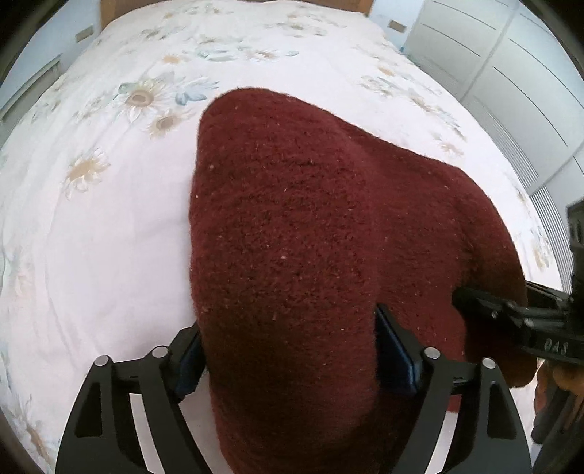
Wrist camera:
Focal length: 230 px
how far away is the surface at [184, 153] from the camera in this shot
Tell me briefly.
The z-distance from the camera to the surface at [184, 153] is 19.7 cm.
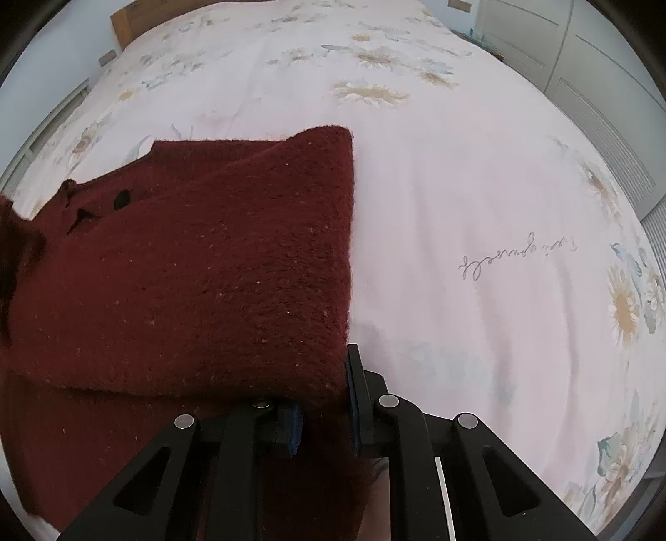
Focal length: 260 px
how far away is the surface at [341, 224] from the camera in this shot
Tell me briefly.
The z-distance from the camera to the surface at [341, 224] is 12.6 cm.
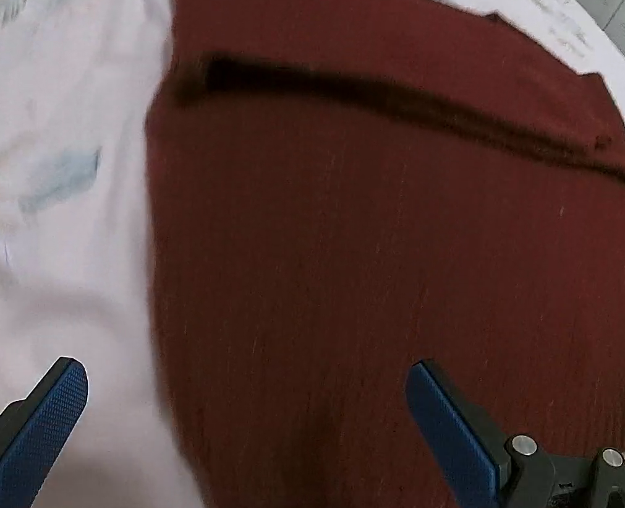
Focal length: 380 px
how far away is the surface at [321, 438] from the camera in this shot
Tell me briefly.
The z-distance from the camera to the surface at [321, 438] is 13.4 cm.
